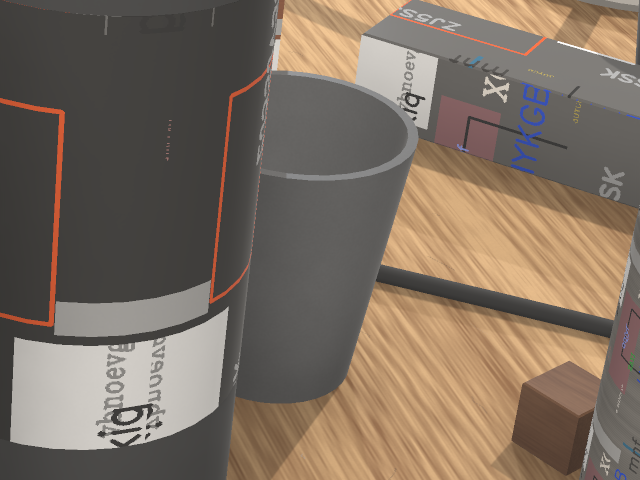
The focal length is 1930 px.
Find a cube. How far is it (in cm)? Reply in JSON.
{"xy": [557, 416], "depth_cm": 54.9}
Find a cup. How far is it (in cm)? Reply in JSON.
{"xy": [318, 231], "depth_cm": 53.2}
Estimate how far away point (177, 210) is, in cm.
44.7
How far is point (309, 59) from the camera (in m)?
0.788
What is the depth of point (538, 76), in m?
0.711
